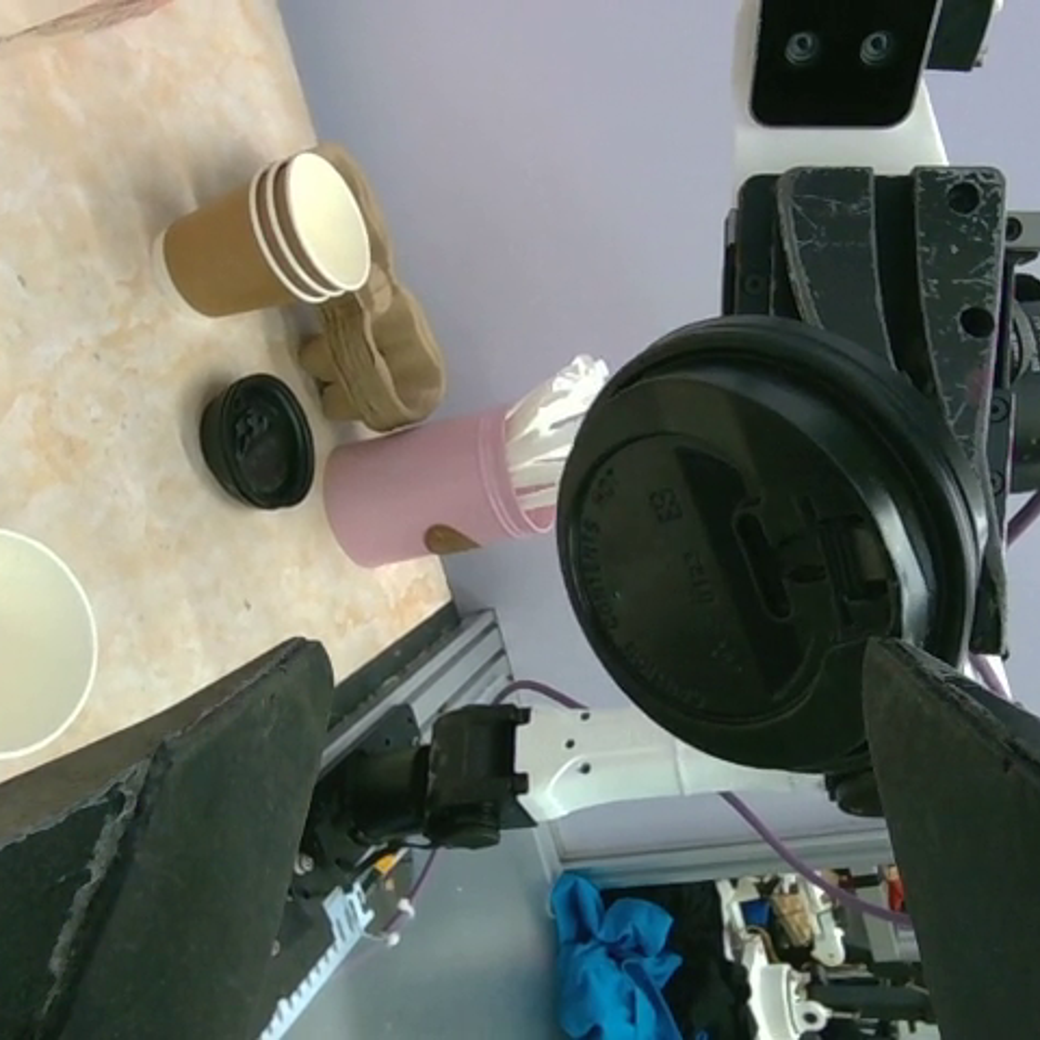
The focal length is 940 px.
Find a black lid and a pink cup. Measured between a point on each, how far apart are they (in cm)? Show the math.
Black lid: at (252, 432), depth: about 63.2 cm
Pink cup: at (417, 482), depth: about 71.2 cm
Difference in the image plane: about 10.2 cm
Depth difference = 71.2 - 63.2 = 8.0 cm
Straight-line distance = sqrt(difference in the image plane^2 + depth difference^2) = sqrt(10.2^2 + 8.0^2) = 13.0 cm
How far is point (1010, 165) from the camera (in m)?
0.744
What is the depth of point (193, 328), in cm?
63.3
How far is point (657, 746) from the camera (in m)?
0.595
